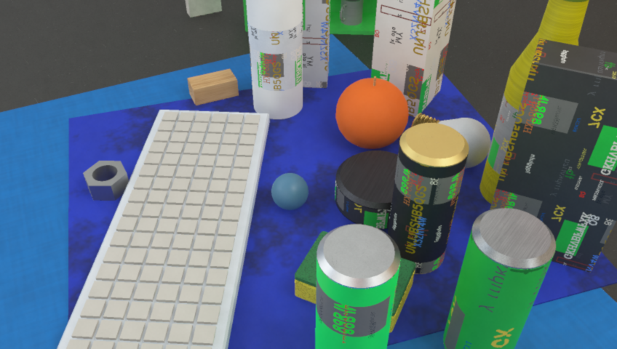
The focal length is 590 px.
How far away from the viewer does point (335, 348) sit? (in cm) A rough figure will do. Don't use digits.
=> Forty-one centimetres.
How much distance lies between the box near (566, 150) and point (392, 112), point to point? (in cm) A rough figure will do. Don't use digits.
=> Twenty centimetres.
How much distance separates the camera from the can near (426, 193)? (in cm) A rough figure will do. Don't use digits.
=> Forty-six centimetres.
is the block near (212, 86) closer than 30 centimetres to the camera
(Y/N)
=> N.
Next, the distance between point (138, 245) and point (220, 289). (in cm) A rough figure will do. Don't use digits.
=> Nine centimetres.
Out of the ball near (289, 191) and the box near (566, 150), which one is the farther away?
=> The ball.
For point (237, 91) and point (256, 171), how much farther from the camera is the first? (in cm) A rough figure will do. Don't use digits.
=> Twelve centimetres.
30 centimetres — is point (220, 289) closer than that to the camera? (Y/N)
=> N.
